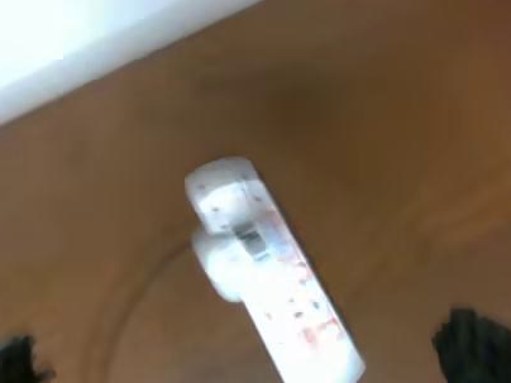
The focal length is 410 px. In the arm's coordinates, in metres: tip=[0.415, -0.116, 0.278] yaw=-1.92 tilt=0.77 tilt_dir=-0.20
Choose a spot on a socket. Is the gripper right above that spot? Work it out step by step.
Socket: pixel (277, 283)
Spot straight below the gripper: (265, 347)
Offset right in the image ~ 0.012 m
Offset up in the image ~ 0.053 m
Image right, in the arm's axes = (cos(yaw), sin(yaw)) = (cos(-1.92), sin(-1.92)) = (-0.342, -0.940)
Image up, in the arm's axes = (-sin(yaw), cos(yaw)) = (0.940, -0.342)
Move = offset right * image right + offset up * image up = 0.012 * (-0.342, -0.940) + 0.053 * (0.940, -0.342) = (0.046, -0.029) m
Target = tip + move = (0.415, -0.116) + (0.046, -0.029) = (0.461, -0.145) m
Distance to move = sqrt(0.046**2 + (-0.029)**2) = 0.054 m
Lined up (within 0.02 m)? 0.054 >= 0.02, so no
